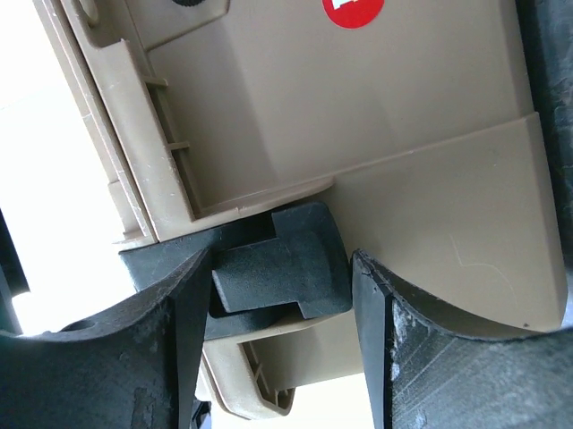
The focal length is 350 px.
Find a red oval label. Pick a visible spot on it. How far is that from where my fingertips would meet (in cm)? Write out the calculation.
Where the fingertips would meet: pixel (279, 257), depth ≈ 14.9 cm
Red oval label: pixel (349, 13), depth ≈ 14.2 cm
Forward = object depth − fingertip depth = 14.2 − 14.9 = -0.7 cm
Right of the fingertips ≈ 2.9 cm
Down from the fingertips ≈ -10.0 cm
Straight-line distance = √(forward² + right² + down²) = √((-0.7)² + 2.9² + (-10.0)²) = 10.4 cm
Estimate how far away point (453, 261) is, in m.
0.16
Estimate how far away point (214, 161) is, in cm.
16.0
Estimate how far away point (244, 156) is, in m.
0.16
